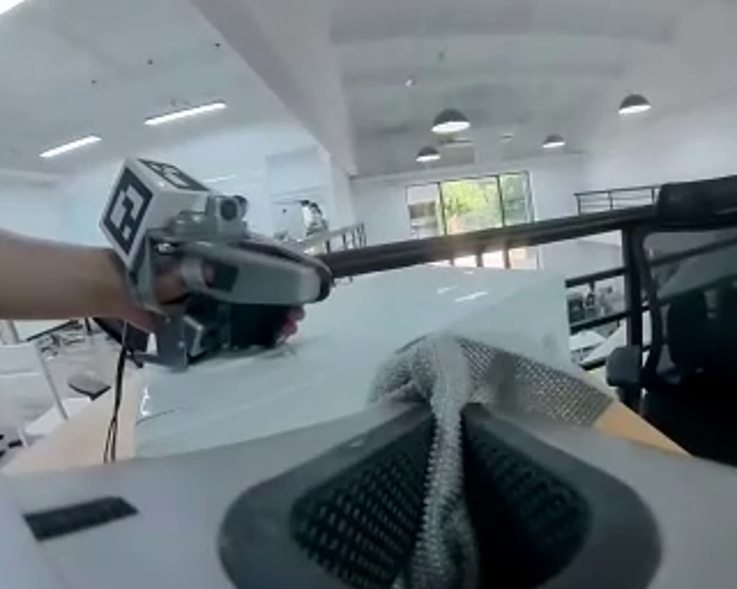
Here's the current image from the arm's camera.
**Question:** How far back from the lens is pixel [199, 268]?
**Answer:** 257 mm from the camera.

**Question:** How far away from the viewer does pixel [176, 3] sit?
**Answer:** Pixel [176, 3] sits about 2832 mm away.

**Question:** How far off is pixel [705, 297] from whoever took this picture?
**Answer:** Approximately 792 mm.

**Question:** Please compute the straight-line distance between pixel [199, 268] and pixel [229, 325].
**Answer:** Straight line: 53 mm.

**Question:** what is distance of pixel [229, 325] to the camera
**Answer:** I'd estimate 285 mm.

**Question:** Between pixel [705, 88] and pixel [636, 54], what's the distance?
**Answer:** approx 1324 mm

